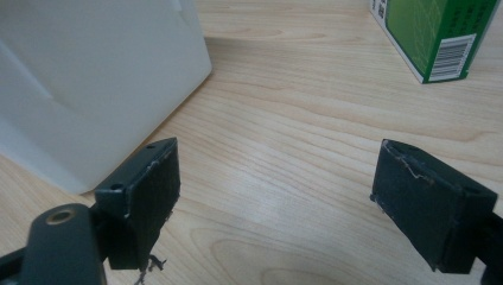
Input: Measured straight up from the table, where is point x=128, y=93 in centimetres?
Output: 4.3
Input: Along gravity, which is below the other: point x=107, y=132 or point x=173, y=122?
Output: point x=173, y=122
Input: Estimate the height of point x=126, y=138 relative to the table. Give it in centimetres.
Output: 1.8
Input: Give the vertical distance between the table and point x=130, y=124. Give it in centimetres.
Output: 2.4
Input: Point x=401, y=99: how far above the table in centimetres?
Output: 0.0
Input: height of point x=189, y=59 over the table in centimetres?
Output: 3.2
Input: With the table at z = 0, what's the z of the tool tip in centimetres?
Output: 4.1
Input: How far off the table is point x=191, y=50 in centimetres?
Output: 3.7
